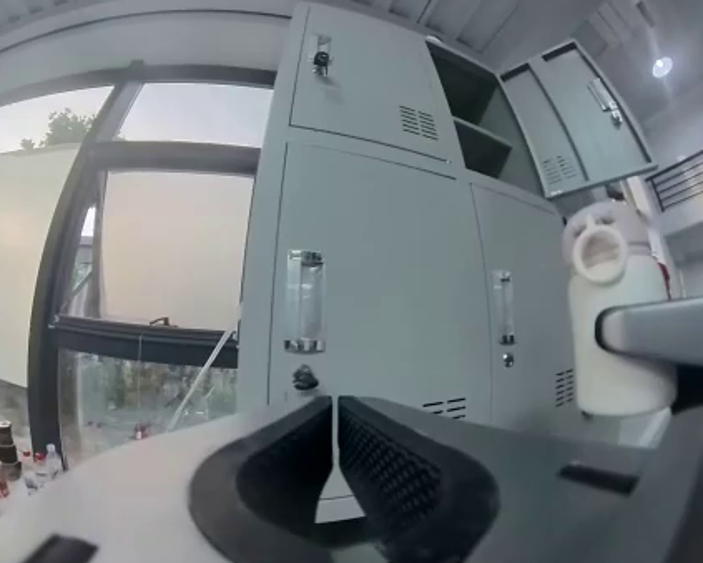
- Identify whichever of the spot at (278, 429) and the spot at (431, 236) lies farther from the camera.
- the spot at (431, 236)
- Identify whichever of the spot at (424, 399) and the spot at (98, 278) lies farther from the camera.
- the spot at (98, 278)
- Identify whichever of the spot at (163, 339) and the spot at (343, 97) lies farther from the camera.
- the spot at (163, 339)
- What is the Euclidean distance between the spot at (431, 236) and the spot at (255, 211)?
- 8.8 inches
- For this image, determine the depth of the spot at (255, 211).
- 10.1 inches
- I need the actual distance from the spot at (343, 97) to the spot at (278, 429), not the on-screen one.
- 16.6 inches
